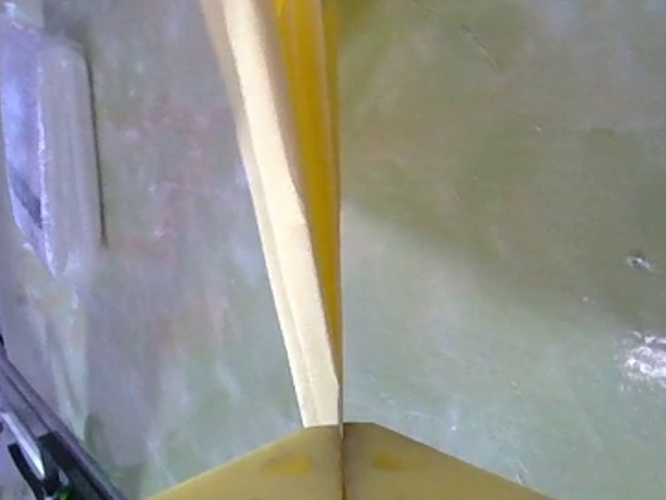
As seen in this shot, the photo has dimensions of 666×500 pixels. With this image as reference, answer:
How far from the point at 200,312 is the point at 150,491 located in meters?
0.14

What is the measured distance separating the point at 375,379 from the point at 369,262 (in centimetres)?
2.8

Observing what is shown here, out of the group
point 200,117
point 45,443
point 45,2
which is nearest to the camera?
point 200,117

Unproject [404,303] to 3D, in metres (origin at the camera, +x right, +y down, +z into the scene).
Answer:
(0.015, 0.011, 0.154)

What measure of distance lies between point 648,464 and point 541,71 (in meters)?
0.06

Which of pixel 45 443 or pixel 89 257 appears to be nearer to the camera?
pixel 89 257

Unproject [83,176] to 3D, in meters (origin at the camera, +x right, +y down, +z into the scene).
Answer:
(-0.104, -0.031, 0.296)

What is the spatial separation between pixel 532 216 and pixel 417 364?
4.9cm

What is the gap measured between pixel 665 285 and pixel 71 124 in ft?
0.80

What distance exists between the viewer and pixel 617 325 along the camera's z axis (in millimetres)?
112

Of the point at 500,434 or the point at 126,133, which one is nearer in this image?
the point at 500,434

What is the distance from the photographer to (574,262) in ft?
0.38

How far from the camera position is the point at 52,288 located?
16.60 inches

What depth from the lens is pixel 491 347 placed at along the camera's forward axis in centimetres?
13.6

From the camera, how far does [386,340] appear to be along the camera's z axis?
0.16 meters

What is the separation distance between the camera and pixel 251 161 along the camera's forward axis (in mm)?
192

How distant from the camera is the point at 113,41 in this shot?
0.831ft

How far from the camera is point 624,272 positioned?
0.11 meters

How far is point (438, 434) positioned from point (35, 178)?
21.1 centimetres

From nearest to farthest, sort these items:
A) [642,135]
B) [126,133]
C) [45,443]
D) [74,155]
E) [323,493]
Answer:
1. [323,493]
2. [642,135]
3. [126,133]
4. [74,155]
5. [45,443]

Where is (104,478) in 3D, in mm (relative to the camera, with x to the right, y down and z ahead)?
(-131, 130, 423)

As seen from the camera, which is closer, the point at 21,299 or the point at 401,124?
the point at 401,124

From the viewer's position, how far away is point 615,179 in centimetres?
10.5
